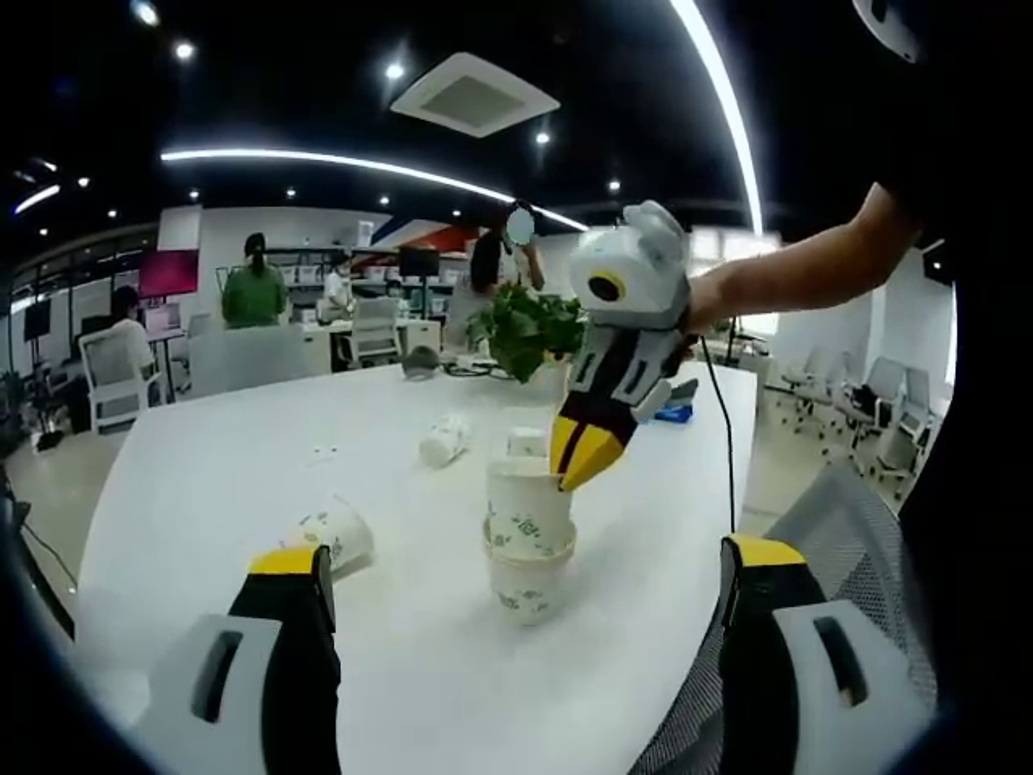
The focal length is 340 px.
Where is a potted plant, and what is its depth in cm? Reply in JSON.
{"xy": [526, 326], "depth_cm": 82.0}
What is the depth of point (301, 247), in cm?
405.0
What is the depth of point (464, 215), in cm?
579.2
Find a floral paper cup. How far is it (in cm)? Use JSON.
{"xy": [526, 506], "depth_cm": 21.3}
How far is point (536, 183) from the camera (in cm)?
433.4
